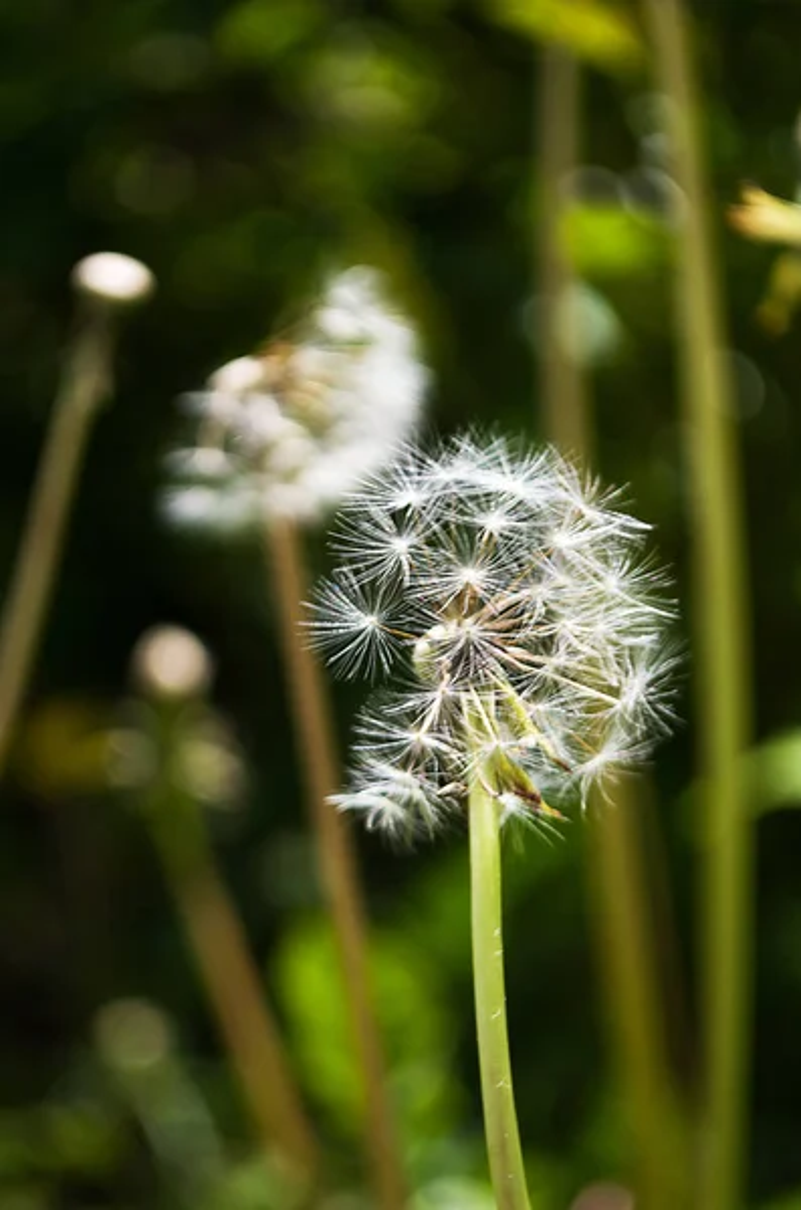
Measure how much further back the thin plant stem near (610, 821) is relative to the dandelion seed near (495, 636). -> 126mm
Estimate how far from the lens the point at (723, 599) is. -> 372mm
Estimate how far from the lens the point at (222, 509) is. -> 400mm
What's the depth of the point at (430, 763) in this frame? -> 286mm
